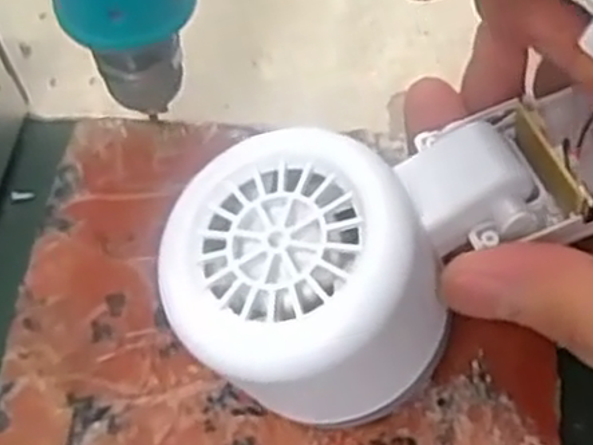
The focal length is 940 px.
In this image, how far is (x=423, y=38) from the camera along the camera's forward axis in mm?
341

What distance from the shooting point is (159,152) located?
0.28 meters

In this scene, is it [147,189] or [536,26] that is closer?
[536,26]

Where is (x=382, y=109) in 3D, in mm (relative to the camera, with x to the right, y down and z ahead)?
(31, -40, 331)

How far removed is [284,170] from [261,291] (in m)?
0.03

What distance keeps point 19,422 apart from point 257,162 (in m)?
0.10

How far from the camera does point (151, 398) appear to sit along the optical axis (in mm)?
246

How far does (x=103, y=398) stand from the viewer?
0.25m

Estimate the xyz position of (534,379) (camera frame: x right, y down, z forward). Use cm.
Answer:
(6.1, 4.0, 23.9)

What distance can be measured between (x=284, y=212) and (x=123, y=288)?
0.252 feet

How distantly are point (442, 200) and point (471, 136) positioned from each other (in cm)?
1.8

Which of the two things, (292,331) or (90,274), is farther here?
(90,274)

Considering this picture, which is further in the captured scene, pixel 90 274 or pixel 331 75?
pixel 331 75

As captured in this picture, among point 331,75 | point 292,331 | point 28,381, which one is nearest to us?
point 292,331

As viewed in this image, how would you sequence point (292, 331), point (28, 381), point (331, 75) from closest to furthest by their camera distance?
1. point (292, 331)
2. point (28, 381)
3. point (331, 75)

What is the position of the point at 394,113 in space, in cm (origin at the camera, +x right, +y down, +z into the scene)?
(3.5, -3.9, 32.9)

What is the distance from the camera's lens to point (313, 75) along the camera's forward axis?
1.112ft

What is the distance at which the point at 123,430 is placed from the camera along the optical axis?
0.24 metres

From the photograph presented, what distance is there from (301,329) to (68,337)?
0.293 feet

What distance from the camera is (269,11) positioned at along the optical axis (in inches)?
14.04

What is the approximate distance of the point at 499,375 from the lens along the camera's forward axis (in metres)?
0.24

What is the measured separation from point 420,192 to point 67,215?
11.3 cm

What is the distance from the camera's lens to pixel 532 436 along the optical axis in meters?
0.23
